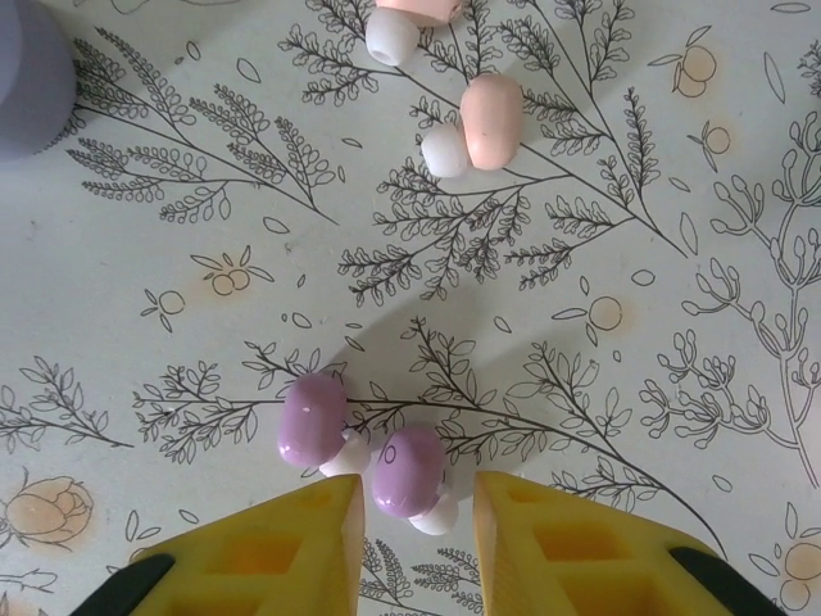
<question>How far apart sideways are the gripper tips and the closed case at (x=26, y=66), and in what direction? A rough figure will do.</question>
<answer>Left 74mm</answer>
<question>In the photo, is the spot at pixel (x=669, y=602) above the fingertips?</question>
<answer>No</answer>
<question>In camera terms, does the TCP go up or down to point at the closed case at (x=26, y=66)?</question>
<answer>Up</answer>
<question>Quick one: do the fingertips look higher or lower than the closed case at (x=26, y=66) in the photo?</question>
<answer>Lower</answer>
